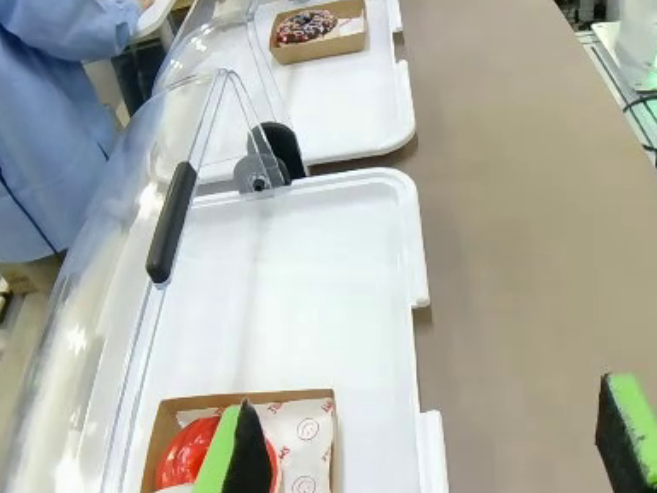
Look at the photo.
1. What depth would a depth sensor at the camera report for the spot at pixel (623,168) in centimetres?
58.2 centimetres
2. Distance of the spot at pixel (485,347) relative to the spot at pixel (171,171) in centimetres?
27.5 centimetres
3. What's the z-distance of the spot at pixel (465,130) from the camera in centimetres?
67.8 centimetres
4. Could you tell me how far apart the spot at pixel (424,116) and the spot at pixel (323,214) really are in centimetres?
19.2 centimetres
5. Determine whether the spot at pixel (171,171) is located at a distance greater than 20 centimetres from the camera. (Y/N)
Y
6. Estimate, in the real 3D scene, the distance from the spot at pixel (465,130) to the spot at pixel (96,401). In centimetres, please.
51.5 centimetres
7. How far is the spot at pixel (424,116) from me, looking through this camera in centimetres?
71.1 centimetres
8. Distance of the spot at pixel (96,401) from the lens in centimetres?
29.5 centimetres
